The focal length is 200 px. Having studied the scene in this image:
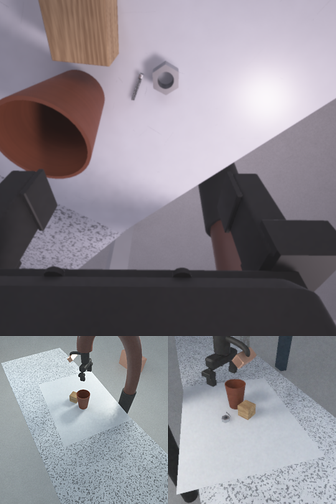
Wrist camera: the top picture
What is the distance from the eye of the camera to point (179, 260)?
77.49 inches

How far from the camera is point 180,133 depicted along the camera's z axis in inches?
10.18

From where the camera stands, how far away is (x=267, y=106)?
23.6 cm

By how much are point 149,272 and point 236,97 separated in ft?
0.707

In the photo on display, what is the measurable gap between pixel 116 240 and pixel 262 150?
107.3 centimetres

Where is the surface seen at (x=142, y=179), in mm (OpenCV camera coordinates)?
(-40, 18, 312)

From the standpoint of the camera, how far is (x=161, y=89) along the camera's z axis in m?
0.208

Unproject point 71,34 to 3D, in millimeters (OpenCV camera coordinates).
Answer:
(-72, -99, 148)

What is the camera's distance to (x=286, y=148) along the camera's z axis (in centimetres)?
109.9

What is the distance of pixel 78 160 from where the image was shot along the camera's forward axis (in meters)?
0.183

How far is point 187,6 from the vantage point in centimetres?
17.5

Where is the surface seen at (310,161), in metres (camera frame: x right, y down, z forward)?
(0.777, -0.033, 1.163)

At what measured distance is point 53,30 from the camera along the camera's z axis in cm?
14.6

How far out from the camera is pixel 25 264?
519mm

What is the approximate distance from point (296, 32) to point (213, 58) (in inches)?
2.92

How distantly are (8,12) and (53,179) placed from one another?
0.211 m

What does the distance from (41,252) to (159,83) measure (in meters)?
0.491
